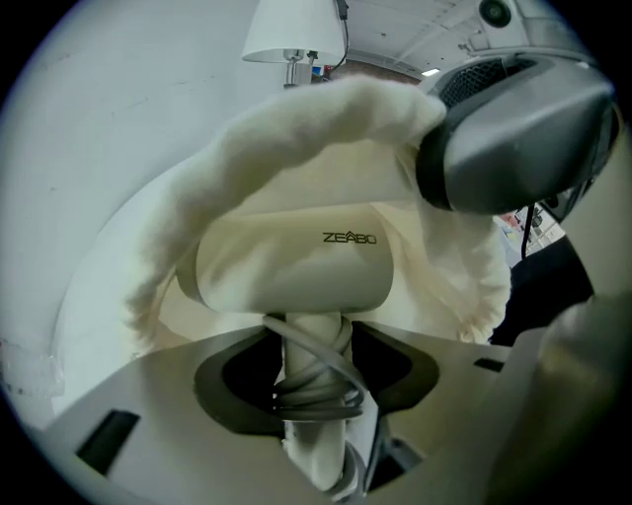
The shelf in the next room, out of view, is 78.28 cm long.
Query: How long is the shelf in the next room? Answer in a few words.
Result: 78.28 cm
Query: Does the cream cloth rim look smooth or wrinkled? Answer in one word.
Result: Wrinkled
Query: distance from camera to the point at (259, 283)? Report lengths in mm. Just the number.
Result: 68
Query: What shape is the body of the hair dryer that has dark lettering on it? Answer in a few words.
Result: A rounded cylinder
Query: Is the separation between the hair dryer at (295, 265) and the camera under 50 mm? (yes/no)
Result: no
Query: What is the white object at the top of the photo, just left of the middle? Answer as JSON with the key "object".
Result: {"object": "lamp"}
